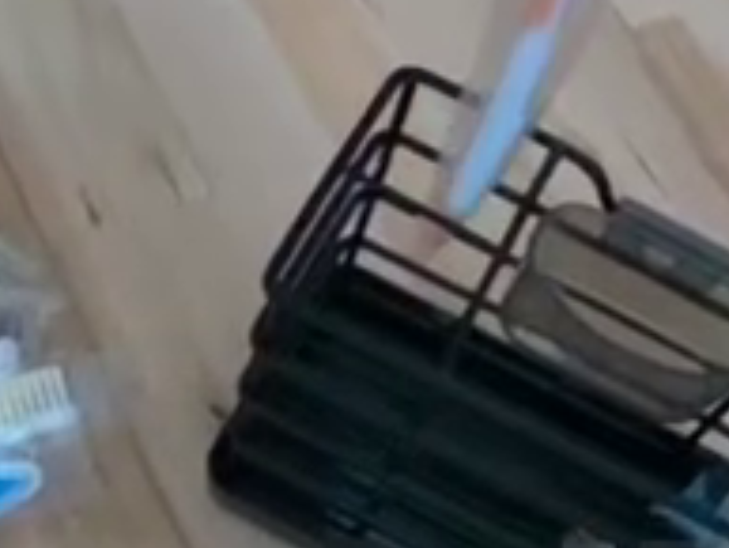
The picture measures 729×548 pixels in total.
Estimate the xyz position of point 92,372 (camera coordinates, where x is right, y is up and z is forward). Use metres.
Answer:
(-0.074, -0.027, 0.338)

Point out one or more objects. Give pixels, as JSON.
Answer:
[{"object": "mesh holder", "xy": [519, 432]}]

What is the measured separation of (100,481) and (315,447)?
0.204 ft

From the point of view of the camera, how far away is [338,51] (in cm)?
42.4

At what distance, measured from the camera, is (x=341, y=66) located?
0.420 meters

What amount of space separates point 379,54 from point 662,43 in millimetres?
111

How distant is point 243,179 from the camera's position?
385mm

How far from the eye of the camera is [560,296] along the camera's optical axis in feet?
0.950

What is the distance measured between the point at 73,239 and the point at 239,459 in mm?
89

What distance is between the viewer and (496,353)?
35.2 centimetres

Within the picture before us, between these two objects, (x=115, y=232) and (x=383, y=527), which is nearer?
(x=383, y=527)

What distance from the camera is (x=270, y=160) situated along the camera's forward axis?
39.2 centimetres

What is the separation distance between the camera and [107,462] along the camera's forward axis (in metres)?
0.325

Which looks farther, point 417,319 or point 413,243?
point 413,243

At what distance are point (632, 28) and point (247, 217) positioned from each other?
17.5 cm

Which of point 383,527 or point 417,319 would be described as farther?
point 417,319

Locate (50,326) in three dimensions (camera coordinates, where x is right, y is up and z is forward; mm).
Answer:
(-87, -15, 344)

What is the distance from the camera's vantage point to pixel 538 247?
0.933 ft
